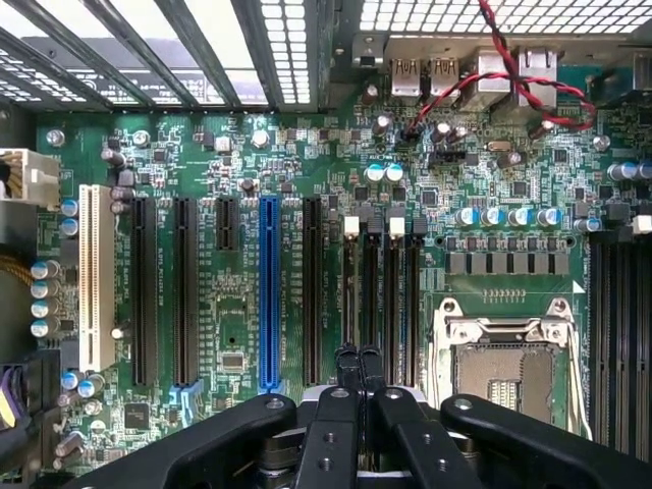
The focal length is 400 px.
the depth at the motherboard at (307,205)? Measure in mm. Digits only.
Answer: 188
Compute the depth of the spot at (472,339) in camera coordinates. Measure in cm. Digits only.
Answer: 19.7
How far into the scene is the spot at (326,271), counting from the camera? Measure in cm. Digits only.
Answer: 19.8
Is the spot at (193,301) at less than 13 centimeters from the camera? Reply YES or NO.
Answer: NO.
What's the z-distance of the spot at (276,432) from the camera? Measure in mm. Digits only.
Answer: 98
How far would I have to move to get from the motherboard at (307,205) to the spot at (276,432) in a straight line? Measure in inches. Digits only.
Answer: 4.4
